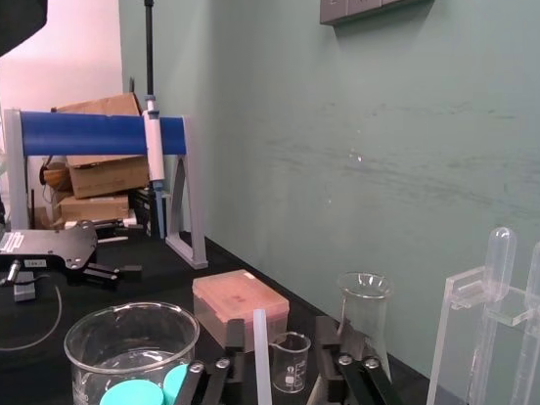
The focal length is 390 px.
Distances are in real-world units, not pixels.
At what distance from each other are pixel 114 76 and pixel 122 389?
2.645 metres

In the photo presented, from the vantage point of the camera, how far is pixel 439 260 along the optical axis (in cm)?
71.1

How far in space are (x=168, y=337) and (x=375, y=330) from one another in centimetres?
16.9

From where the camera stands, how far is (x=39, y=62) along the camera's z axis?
7.449 ft

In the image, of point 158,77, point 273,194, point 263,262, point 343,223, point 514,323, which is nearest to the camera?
point 514,323

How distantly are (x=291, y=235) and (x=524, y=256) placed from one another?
0.595 m

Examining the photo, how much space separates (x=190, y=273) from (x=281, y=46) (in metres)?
0.673

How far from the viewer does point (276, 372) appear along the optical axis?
1.330ft

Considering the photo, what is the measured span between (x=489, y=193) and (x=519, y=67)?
0.192 metres

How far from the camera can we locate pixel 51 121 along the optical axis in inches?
22.82

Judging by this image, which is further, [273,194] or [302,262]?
[273,194]

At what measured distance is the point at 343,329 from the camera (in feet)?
1.038

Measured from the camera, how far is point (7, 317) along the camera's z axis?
50.4cm

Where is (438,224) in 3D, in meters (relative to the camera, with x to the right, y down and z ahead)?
(0.305, 0.040, 0.705)

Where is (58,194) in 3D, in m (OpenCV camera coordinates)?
(-1.191, -0.046, 2.115)

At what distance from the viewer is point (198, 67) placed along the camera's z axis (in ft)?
4.872

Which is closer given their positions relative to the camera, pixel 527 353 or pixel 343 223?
pixel 527 353

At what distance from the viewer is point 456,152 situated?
66.3cm

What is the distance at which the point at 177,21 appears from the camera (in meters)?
1.618

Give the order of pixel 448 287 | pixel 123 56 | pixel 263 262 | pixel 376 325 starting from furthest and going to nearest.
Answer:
pixel 123 56
pixel 263 262
pixel 376 325
pixel 448 287

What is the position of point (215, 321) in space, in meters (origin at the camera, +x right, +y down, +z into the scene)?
(-0.067, 0.146, 0.473)

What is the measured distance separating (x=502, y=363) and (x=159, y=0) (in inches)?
73.87

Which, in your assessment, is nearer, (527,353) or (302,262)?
(527,353)
